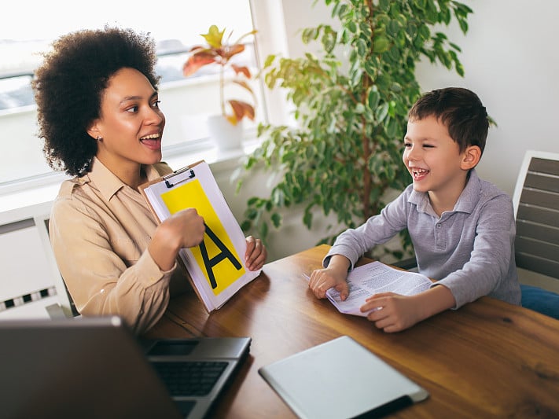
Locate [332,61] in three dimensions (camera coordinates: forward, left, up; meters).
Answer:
(2.08, -0.22, 0.62)

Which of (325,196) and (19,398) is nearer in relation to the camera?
(19,398)

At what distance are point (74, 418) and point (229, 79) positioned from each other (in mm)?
2108

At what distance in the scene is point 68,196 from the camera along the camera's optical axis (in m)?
1.17

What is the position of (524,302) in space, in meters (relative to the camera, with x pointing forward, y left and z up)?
(1.44, -0.71, -0.27)

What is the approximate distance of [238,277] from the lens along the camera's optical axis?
119cm

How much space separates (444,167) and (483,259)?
293 millimetres

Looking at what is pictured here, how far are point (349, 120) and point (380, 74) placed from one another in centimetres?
22

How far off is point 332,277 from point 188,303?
0.35m

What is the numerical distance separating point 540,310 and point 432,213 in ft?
1.41

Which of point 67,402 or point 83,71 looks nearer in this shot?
point 67,402

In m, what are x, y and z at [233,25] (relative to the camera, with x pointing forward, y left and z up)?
(2.47, 0.23, 0.92)

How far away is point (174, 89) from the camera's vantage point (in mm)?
2398

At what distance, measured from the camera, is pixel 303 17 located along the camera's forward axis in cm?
236

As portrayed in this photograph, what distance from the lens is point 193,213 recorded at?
105cm

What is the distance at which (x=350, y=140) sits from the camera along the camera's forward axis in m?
2.05

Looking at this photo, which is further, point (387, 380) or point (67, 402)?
point (387, 380)

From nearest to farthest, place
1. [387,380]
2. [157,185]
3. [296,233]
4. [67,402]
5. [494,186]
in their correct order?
[67,402]
[387,380]
[157,185]
[494,186]
[296,233]

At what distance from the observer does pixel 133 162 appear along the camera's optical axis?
1.30 metres

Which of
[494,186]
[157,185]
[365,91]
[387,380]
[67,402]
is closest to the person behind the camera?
[67,402]

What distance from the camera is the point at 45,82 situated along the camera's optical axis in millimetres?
1243

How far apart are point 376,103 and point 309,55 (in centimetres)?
41

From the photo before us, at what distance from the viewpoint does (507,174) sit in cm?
230
